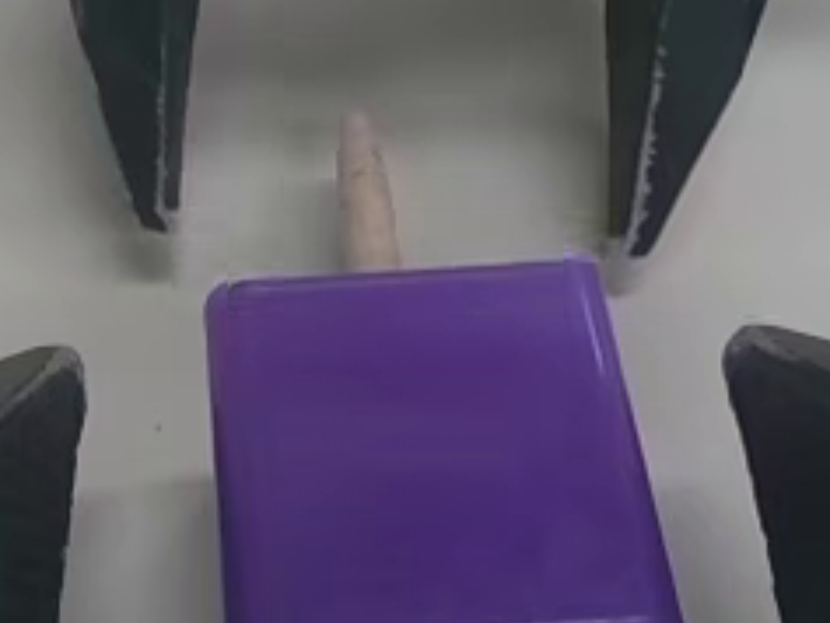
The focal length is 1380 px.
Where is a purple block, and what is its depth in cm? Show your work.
Pixel: (429, 453)
Endpoints: (223, 544), (653, 513)
Size in pixels = sqrt((653 - 223)^2 + (544 - 513)^2) = 431 px
Physical size: about 2.7 cm
Depth = focal length * physical size / size in pixels = 1380 * 2.7 / 431 = 8.6 cm
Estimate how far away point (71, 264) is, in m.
0.128
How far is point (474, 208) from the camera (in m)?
0.132
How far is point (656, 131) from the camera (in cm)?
12.0
